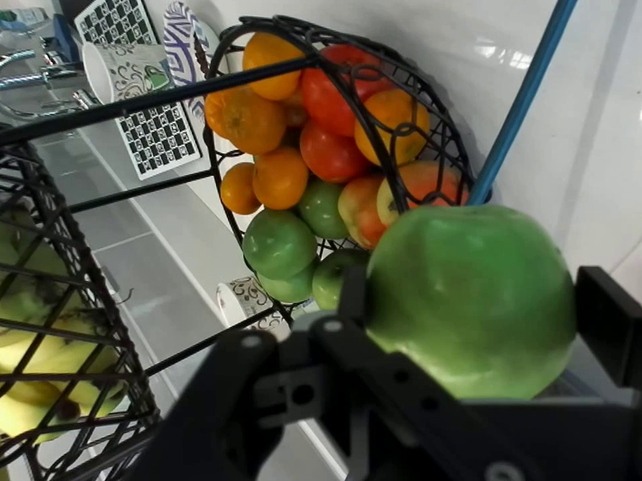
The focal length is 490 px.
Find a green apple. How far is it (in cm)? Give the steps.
Location: (279, 241)
Opposite edges: (252, 219), (302, 269)
Apparent size = sqrt((302 - 252)^2 + (269 - 219)^2) = 71 px
Physical size ≈ 6.5 cm
Distance = focal length * physical size / apparent size = 490 * 6.5 / 71 = 44.9 cm
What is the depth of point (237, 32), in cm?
37.3
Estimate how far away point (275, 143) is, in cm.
41.5
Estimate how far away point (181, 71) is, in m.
0.714
